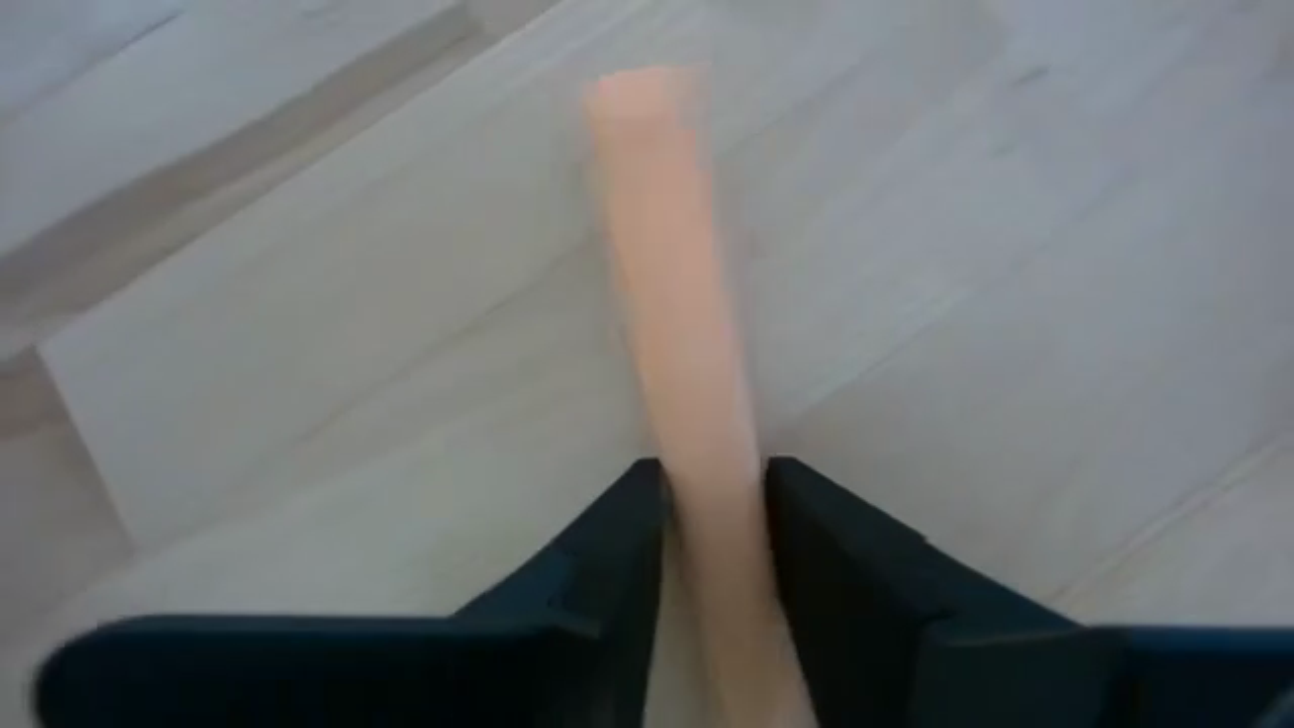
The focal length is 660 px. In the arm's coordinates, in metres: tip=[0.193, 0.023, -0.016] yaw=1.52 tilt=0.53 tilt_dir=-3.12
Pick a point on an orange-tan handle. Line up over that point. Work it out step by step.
Orange-tan handle: pixel (678, 322)
Where the gripper would land: (713, 485)
Offset right in the picture ≈ -0.006 m
Offset up in the picture ≈ 0.028 m
Picture right, in the arm's axes = (cos(yaw), sin(yaw)) = (cos(1.52), sin(1.52)) = (0.051, 0.999)
Picture up, in the arm's axes = (-sin(yaw), cos(yaw)) = (-0.999, 0.051)
Move = offset right × picture right + offset up × picture up = -0.006 × (0.051, 0.999) + 0.028 × (-0.999, 0.051) = (-0.028, -0.005) m
Goal = tip + move = (0.193, 0.023) + (-0.028, -0.005) = (0.165, 0.018) m
Length of the move = √((-0.028)² + (-0.005)²) = 0.028 m
Lined up to begin with (within 0.02 m)? 0.028 ≥ 0.02, so no
